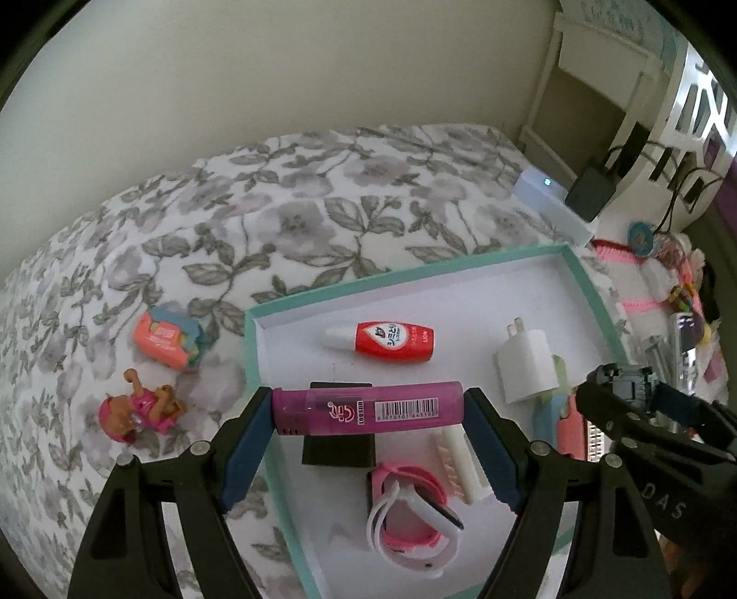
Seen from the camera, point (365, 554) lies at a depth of 13.7 centimeters.
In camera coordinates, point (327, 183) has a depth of 28.3 centimeters.
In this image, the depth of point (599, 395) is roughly 10.3 centimeters.
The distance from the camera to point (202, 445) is 7.2 centimeters.
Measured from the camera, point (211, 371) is 19.2 centimeters away.
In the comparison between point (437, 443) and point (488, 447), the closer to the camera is point (488, 447).
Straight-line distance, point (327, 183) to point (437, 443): 27.0 centimeters.
